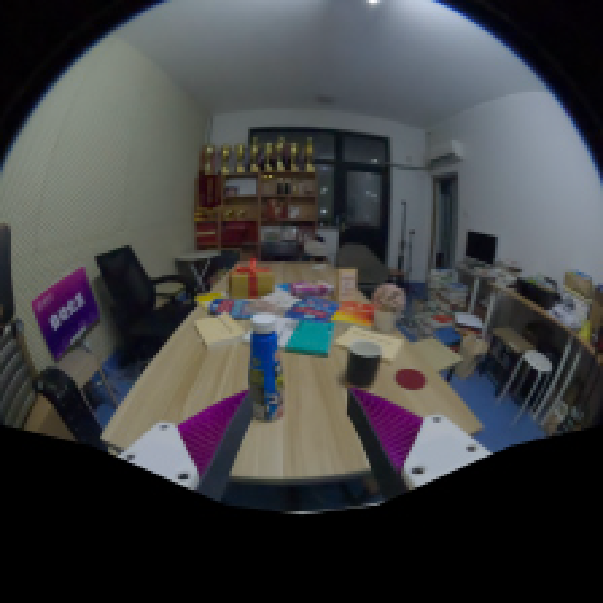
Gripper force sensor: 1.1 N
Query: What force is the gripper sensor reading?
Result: 1.1 N
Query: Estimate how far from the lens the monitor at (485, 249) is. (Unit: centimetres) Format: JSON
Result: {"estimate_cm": 209}
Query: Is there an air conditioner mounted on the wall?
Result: Yes, there is.
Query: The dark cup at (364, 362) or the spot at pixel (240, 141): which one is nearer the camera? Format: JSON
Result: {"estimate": "dark cup at (364, 362)"}
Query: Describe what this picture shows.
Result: A fisheye view from a gripper with purple ribbed fingers shows a cluttered office with a wooden table holding a bottle, a dark cup, books and papers, with chairs, shelves of trophies and a side desk around it.
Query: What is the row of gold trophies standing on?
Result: On top of the wooden shelves.
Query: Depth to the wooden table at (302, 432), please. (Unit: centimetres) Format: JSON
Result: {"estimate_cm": 40}
